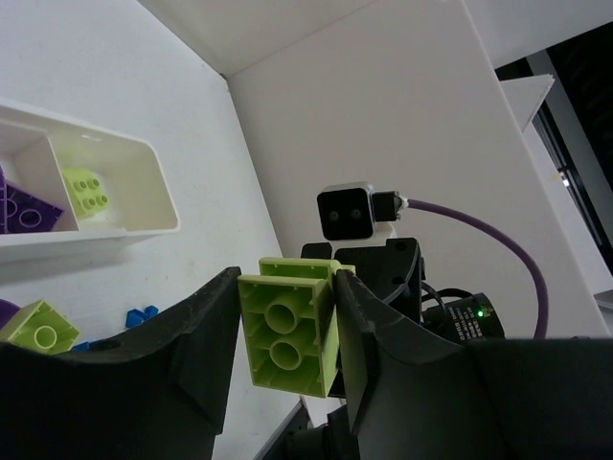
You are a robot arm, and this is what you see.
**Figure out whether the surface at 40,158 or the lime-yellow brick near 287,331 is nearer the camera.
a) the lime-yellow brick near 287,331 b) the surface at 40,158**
a)

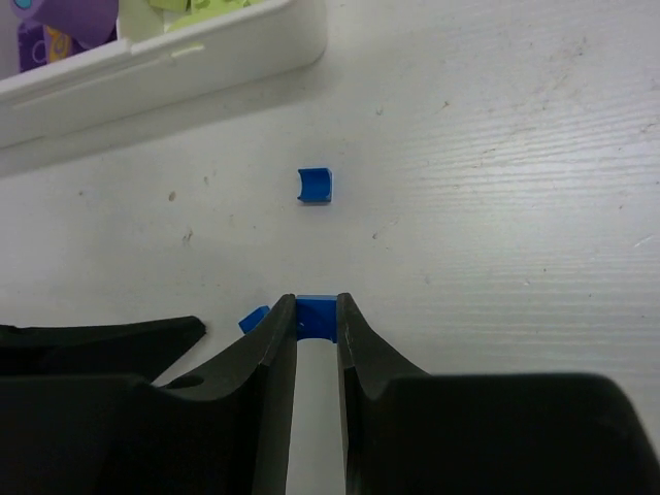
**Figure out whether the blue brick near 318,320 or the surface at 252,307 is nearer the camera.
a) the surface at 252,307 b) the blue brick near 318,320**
b)

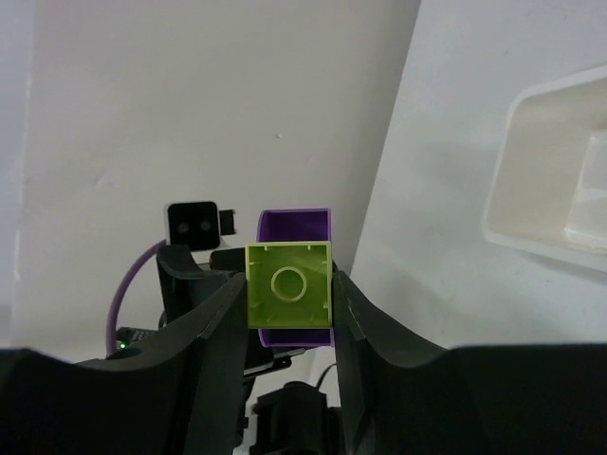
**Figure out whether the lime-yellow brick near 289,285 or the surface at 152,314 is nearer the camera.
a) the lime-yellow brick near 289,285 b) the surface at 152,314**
a)

